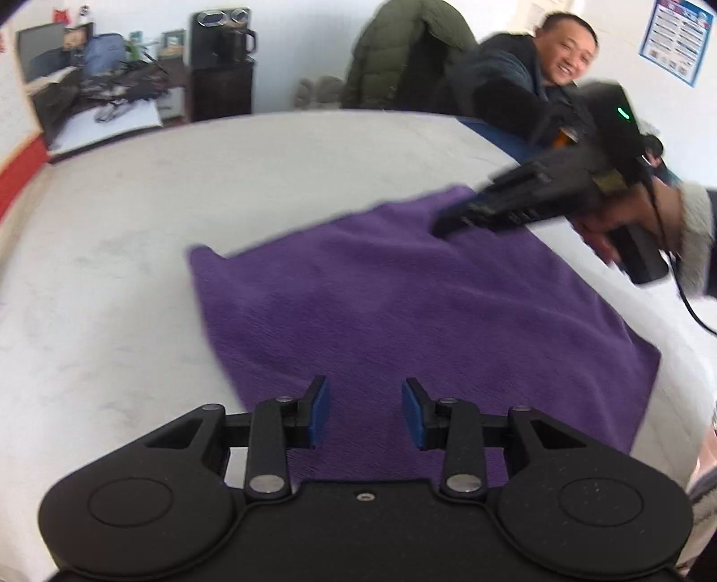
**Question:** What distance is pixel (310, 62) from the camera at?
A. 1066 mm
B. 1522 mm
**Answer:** B

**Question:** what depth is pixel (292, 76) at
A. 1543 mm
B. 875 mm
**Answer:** A

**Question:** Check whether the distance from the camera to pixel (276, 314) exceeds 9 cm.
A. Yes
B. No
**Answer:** A

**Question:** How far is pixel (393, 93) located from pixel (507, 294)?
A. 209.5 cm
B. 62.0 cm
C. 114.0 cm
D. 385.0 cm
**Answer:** C

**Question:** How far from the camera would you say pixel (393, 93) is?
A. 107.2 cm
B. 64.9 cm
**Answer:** A

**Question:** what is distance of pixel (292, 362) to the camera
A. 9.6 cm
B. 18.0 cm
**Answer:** B

